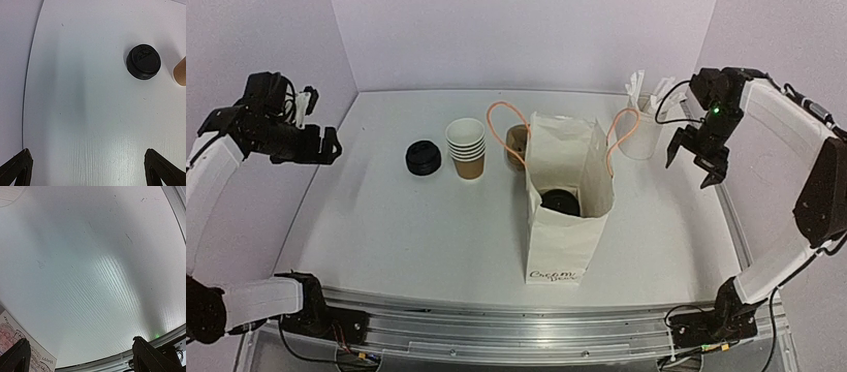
distance to the spot at (53, 332) minus distance to the spot at (110, 269): 64 mm
distance to the spot at (67, 314) minus distance to the spot at (29, 239): 58 mm
the spot at (71, 276) camera depth: 224 mm
sensor-to-spot at (52, 326) distance: 273 mm
distance between the spot at (110, 269) and the spot at (14, 300): 209 mm
the spot at (29, 239) → the spot at (71, 276) length: 96 mm
the spot at (14, 300) camera range: 250 mm
